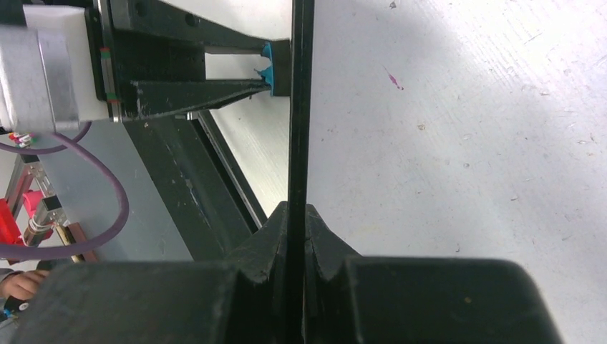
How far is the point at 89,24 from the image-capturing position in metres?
0.168

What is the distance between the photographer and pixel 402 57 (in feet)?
0.771

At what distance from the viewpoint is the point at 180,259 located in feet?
1.530

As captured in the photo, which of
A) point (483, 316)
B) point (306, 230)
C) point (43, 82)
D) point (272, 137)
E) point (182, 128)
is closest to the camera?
point (483, 316)

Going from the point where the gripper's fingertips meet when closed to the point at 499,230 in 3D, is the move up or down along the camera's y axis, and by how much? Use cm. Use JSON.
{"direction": "down", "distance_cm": 2.5}

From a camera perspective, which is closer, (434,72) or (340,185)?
(434,72)

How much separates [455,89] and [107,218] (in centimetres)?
60.5

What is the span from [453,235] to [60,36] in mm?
271

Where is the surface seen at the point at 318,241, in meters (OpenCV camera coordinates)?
(0.005, 0.021, 0.095)

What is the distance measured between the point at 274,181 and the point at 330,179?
69mm

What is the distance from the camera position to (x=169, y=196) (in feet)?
1.451

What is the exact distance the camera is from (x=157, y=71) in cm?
20.2

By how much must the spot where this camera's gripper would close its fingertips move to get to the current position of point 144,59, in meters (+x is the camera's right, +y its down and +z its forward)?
(-0.095, -0.088, 0.042)

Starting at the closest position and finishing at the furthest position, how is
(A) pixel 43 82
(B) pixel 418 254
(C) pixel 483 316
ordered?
(C) pixel 483 316 < (A) pixel 43 82 < (B) pixel 418 254

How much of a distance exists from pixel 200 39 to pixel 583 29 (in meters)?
0.230

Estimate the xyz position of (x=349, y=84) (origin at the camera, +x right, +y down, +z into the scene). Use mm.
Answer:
(41, -74, 262)

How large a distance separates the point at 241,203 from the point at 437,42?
26.2 cm

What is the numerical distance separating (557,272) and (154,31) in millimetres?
304

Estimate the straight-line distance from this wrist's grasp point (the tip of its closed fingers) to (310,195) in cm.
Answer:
16.1

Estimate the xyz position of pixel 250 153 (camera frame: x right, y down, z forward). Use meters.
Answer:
(-0.056, -0.020, 0.345)

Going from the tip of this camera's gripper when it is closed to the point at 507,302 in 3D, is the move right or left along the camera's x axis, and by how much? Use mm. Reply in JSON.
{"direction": "right", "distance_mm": 24}

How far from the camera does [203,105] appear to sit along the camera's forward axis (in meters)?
0.223

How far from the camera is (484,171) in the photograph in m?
0.222

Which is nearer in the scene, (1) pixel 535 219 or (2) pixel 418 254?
(1) pixel 535 219

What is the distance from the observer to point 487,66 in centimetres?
20.7

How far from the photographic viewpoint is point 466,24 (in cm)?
20.8
